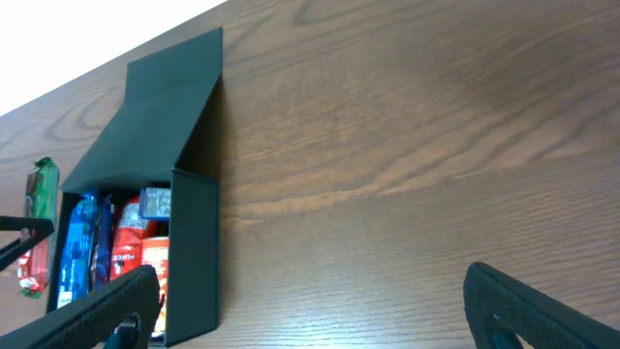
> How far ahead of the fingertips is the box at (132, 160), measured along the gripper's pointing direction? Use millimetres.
287 mm
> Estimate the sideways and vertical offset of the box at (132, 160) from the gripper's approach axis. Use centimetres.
left by 22.0 cm / down by 7.6 cm
